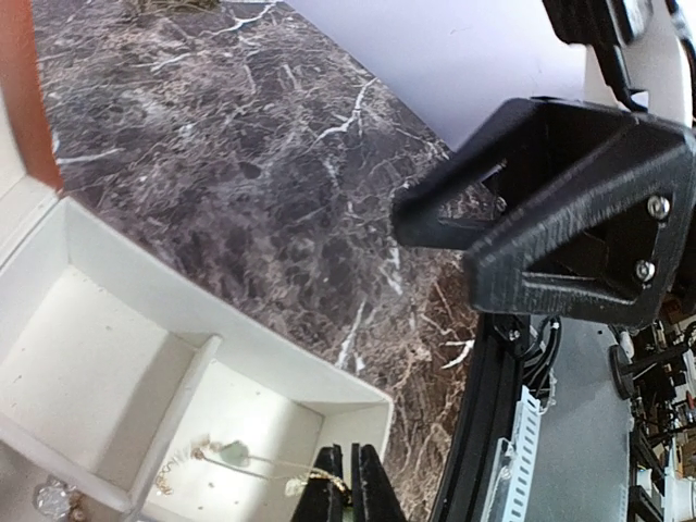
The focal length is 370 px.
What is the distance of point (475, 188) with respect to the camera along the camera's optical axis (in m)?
0.470

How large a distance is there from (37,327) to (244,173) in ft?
0.553

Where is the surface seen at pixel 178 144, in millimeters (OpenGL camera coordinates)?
(-108, 80, -229)

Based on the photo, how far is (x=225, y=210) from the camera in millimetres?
230

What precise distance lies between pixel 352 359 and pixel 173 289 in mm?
135

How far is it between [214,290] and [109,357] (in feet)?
0.234

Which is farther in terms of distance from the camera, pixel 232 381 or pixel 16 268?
pixel 232 381

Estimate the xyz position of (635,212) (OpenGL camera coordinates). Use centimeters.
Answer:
(8.8, 1.5, -8.6)

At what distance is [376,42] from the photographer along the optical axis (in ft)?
1.594

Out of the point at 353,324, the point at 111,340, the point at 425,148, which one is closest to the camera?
the point at 111,340

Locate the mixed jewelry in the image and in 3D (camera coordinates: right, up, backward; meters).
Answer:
(218, 451), at (-0.059, -0.092, -0.159)

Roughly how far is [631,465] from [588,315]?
0.688 meters

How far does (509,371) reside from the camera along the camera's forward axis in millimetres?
336

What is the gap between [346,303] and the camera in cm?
25.4

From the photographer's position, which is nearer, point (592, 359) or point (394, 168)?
point (394, 168)

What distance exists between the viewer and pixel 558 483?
30.9 centimetres

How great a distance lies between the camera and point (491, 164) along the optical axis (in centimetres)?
12.1

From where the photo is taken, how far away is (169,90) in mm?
243
